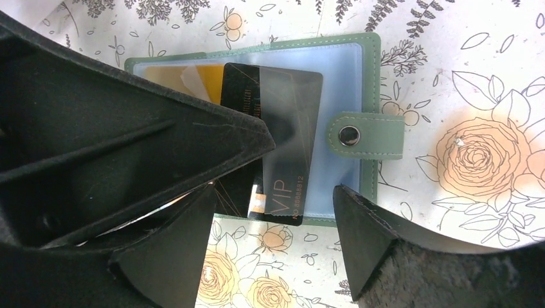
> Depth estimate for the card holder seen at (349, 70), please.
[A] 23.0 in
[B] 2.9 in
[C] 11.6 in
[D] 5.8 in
[D] 5.8 in
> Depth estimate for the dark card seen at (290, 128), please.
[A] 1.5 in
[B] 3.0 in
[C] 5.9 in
[C] 5.9 in
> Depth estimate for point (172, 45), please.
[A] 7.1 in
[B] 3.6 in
[A] 7.1 in
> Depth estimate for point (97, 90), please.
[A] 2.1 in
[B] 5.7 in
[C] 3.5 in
[C] 3.5 in
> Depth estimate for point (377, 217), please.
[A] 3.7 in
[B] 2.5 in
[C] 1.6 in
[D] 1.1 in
[A] 3.7 in
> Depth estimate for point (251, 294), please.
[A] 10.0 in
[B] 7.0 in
[B] 7.0 in
